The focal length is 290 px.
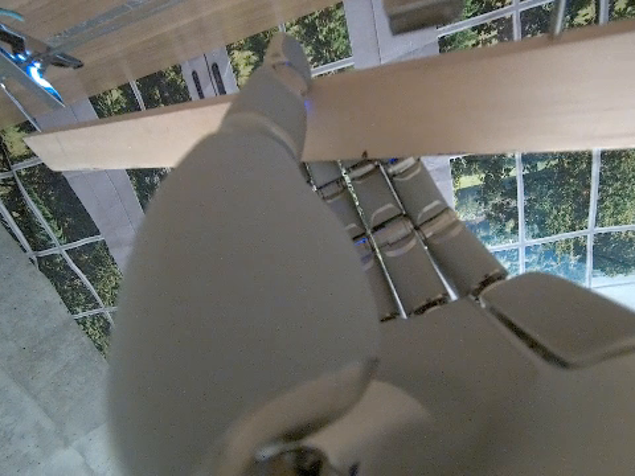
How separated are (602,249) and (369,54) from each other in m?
0.598

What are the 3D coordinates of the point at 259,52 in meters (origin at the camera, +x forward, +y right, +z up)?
(0.573, -0.108, 0.323)

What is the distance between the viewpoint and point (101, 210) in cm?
77.5

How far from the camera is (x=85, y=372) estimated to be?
1001 mm

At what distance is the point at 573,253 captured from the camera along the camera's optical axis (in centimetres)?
59.7

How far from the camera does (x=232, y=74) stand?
0.594m

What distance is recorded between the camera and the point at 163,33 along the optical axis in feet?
1.432

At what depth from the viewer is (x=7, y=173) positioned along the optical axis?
0.791m

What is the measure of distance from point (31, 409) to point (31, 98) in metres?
0.796

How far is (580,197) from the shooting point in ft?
1.828

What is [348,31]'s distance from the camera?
0.541 meters

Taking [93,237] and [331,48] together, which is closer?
[331,48]

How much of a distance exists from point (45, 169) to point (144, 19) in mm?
587

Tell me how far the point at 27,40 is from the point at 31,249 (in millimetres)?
743

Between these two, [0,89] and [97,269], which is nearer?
[0,89]

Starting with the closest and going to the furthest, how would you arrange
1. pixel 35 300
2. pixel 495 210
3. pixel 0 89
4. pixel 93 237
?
pixel 0 89 → pixel 495 210 → pixel 93 237 → pixel 35 300

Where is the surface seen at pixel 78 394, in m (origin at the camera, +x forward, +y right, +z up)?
(0.974, -0.764, -0.464)
